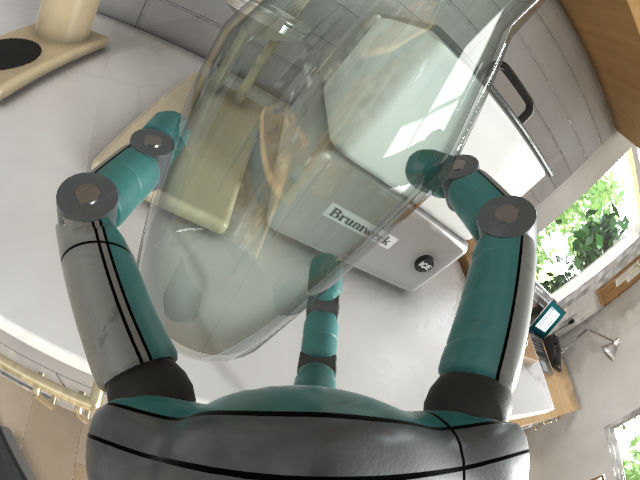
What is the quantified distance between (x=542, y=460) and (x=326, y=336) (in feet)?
8.187

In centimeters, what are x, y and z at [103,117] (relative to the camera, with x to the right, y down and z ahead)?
(-24.2, -13.7, 25.7)

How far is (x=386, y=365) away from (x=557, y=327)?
6.715 feet

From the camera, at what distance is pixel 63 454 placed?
1.694ft

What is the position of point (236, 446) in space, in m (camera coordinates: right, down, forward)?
(-0.008, 0.020, 0.024)

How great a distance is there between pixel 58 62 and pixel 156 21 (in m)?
0.291

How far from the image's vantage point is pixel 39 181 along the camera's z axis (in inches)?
6.77

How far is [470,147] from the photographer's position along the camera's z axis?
24.6 cm

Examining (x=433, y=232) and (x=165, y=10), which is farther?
(x=165, y=10)

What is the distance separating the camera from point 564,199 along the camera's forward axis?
2.579 feet

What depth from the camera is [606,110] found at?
536mm

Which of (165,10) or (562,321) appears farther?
(562,321)

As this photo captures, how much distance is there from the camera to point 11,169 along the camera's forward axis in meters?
0.155

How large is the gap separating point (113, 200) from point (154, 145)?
0.096ft

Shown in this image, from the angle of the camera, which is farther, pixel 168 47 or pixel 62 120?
pixel 168 47

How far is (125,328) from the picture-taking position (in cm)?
4.7

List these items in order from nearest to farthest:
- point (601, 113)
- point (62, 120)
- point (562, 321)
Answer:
point (62, 120) < point (601, 113) < point (562, 321)

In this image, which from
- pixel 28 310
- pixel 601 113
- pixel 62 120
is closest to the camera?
pixel 28 310

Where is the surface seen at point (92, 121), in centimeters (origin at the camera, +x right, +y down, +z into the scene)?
(-24.6, -12.8, 24.4)

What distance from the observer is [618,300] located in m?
1.356

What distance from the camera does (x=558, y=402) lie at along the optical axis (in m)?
1.060

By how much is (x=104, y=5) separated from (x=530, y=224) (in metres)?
0.764

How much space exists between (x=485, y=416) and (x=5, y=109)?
1.363ft
